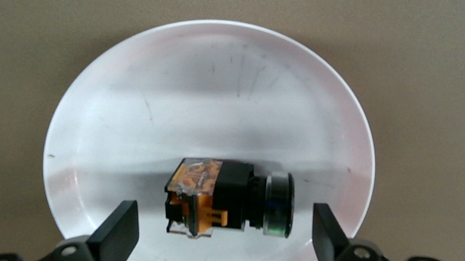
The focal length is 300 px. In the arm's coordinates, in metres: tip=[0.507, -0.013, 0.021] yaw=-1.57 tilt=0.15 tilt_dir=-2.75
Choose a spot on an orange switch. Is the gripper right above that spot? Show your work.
Orange switch: pixel (227, 197)
Where the gripper would land: (228, 209)
Gap right in the picture ~ 0.000 m
Gap up in the picture ~ 0.013 m
Picture right, in the arm's axes = (cos(yaw), sin(yaw)) = (cos(-1.57), sin(-1.57)) = (0.001, -1.000)
Picture up, in the arm's axes = (-sin(yaw), cos(yaw)) = (1.000, 0.001)
Move = gap right * picture right + gap up * picture up = 0.000 * (0.001, -1.000) + 0.013 * (1.000, 0.001) = (0.013, 0.000) m
New position = tip + move = (0.507, -0.013) + (0.013, 0.000) = (0.520, -0.013) m
Distance to move = sqrt(0.013**2 + 0.000**2) = 0.013 m
Lined up (within 0.02 m)? 0.013 < 0.02, so yes
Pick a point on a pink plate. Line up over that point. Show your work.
Pink plate: pixel (115, 108)
Where the gripper would land: (228, 209)
Gap right in the picture ~ -0.063 m
Gap up in the picture ~ 0.054 m
Picture right, in the arm's axes = (cos(yaw), sin(yaw)) = (cos(-1.57), sin(-1.57)) = (0.001, -1.000)
Picture up, in the arm's axes = (-sin(yaw), cos(yaw)) = (1.000, 0.001)
Move = gap right * picture right + gap up * picture up = -0.063 * (0.001, -1.000) + 0.054 * (1.000, 0.001) = (0.054, 0.063) m
New position = tip + move = (0.507, -0.013) + (0.054, 0.063) = (0.561, 0.050) m
Distance to move = sqrt(0.054**2 + 0.063**2) = 0.083 m
Already lined up (within 0.02 m)? 0.083 >= 0.02, so no
